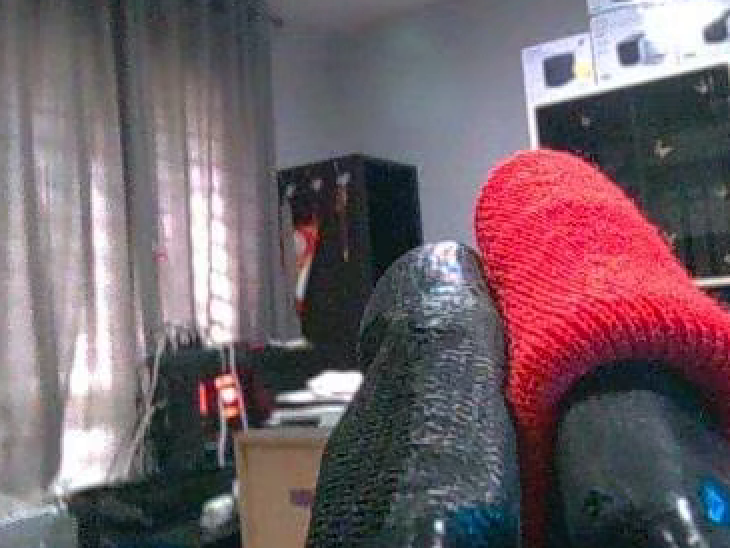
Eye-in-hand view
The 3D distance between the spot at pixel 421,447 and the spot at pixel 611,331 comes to 1.8 cm.
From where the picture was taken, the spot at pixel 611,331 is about 6.5 cm away.
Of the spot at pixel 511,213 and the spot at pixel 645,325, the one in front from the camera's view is the spot at pixel 645,325.
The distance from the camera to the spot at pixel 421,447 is 6.0 cm.
